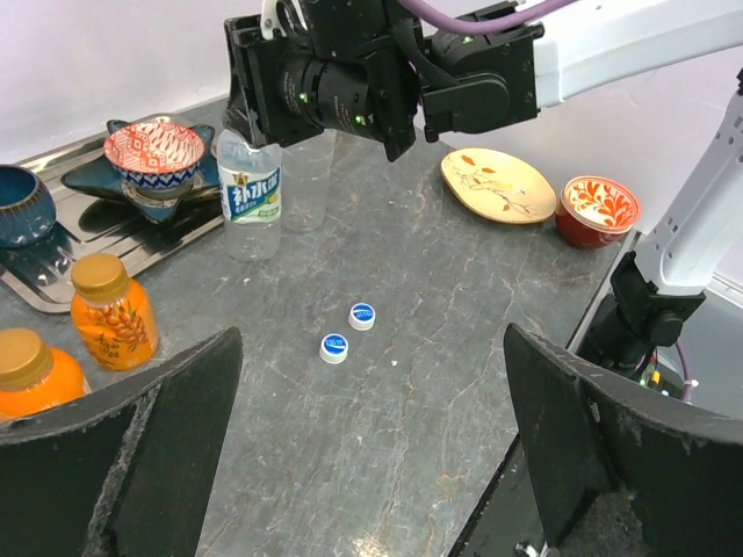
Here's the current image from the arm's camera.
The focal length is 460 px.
Q1. If someone at the camera is told to take the rightmost of the two, which do they pick, the cap at (27, 362) or the labelled bottle at (249, 171)?
A1. The labelled bottle

Q2. To approach the orange bottle at (112, 310) from its side facing away from the gripper, should you come in from the right or left, in the camera's view?
A2. Left

Q3. After mirroring the image top-to-bottom, is the cap at (27, 362) on the left or right side?
A3. Left

Q4. Relative to the orange bottle at (112, 310), is steering to the right a move toward or away from it?
A4. Away from

